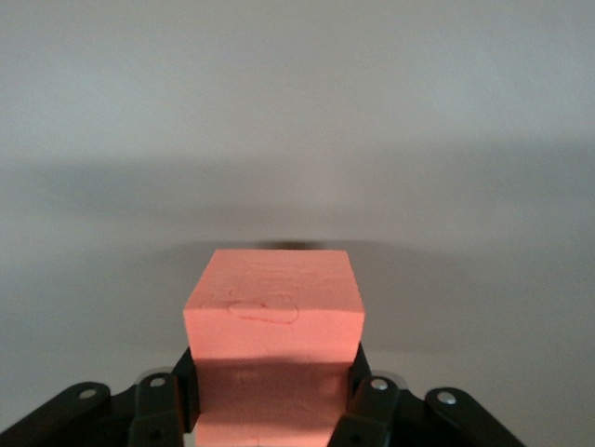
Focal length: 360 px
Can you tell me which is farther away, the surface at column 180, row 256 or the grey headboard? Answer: Not in view.
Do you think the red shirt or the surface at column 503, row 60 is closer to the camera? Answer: Red shirt not visible.
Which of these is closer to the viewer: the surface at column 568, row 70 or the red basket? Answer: Not found.
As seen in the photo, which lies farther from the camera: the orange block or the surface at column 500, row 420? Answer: The surface at column 500, row 420.
